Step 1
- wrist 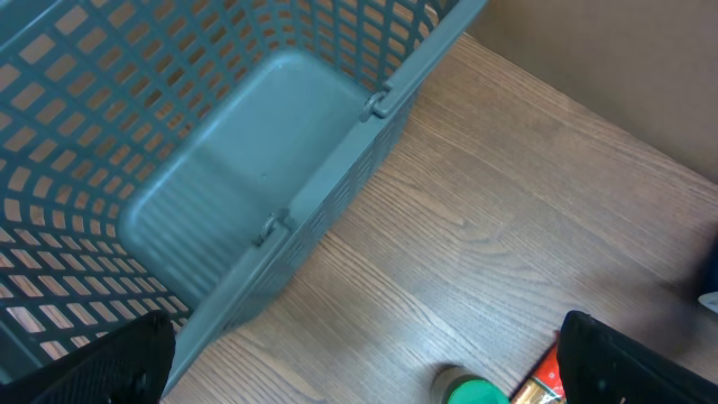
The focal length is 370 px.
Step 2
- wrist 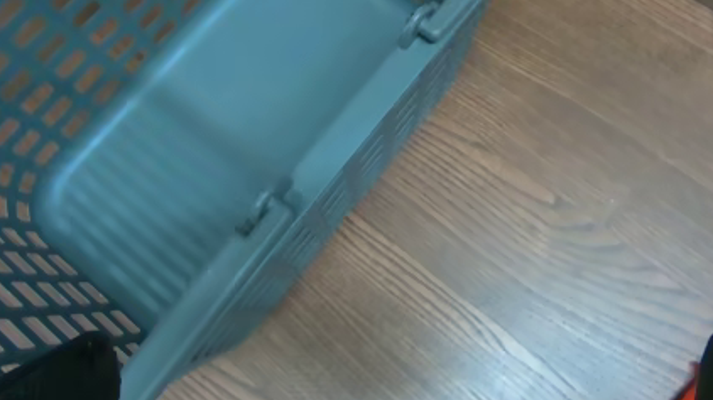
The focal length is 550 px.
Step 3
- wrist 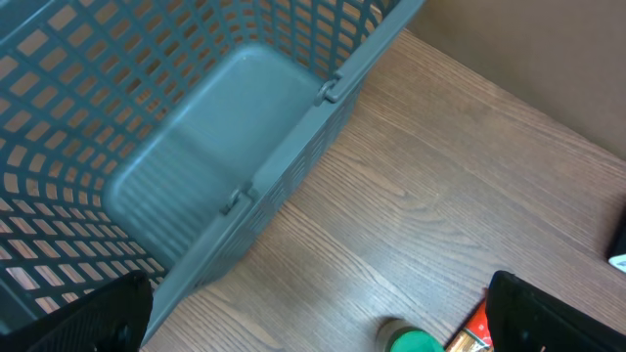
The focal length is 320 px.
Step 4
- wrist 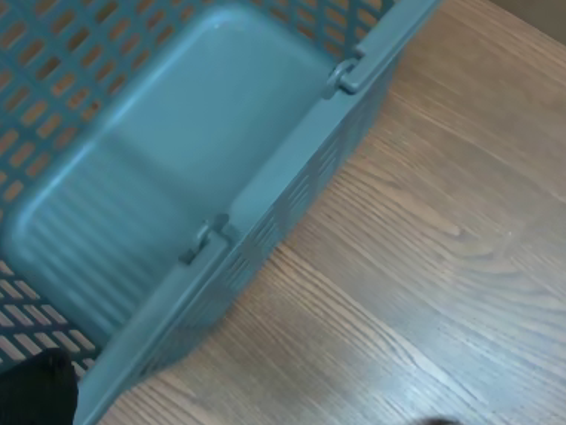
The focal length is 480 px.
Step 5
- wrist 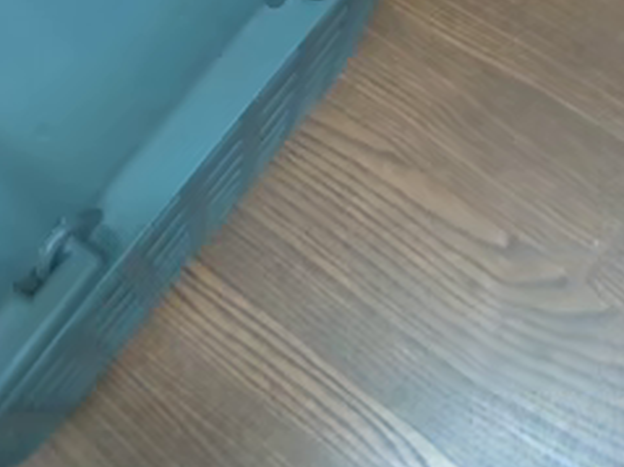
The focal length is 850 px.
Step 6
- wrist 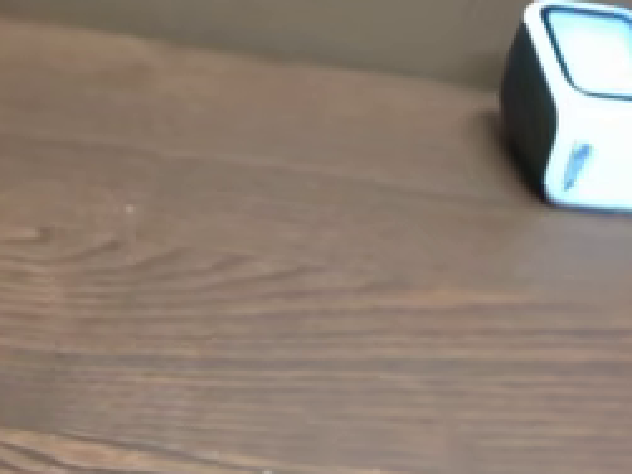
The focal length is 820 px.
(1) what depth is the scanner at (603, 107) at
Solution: Approx. 19.1 inches
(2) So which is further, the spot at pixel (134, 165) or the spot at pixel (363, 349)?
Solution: The spot at pixel (134, 165)
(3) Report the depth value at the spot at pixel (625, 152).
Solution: Approx. 19.3 inches
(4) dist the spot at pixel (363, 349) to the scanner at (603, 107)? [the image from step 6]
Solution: Approx. 8.7 inches
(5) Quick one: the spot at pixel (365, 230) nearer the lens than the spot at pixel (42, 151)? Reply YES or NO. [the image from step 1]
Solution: NO
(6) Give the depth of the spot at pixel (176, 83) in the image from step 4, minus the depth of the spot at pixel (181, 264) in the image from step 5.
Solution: 2.7 inches
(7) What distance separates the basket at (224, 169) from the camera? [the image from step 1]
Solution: Approx. 19.9 inches
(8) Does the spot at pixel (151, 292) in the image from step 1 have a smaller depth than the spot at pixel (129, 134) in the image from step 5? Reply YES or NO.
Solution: YES
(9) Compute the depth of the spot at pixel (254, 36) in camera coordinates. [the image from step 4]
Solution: Approx. 21.2 inches
